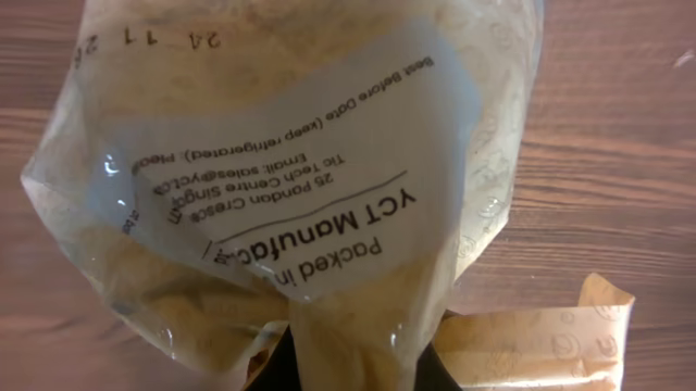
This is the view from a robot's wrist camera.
How far does the camera sit from pixel (558,102)?
(A) 24.5 centimeters
(B) 231.8 centimeters
(C) 51.9 centimeters
(D) 109.6 centimeters
A
Please report the distance between the lens and pixel (58,366).
(A) 15.1 centimeters
(B) 7.5 centimeters
(C) 30.8 centimeters
(D) 3.7 centimeters
C
what depth is pixel (26,210) at
(A) 25.6 centimeters
(B) 17.2 centimeters
(C) 11.6 centimeters
A
Find the distance between pixel (607,252) and the camera.
(A) 29.1 centimeters
(B) 45.6 centimeters
A
Estimate the real-world distance between pixel (621,160) and pixel (558,102).
(A) 7.2 centimeters
(B) 10.4 centimeters
A
If you measured from the camera, would pixel (476,295) or pixel (7,108) be closer?
(A) pixel (7,108)
(B) pixel (476,295)
A
How far does the camera sit from pixel (621,160)?
(A) 26.3 centimeters
(B) 15.3 centimeters
(C) 8.9 centimeters
A
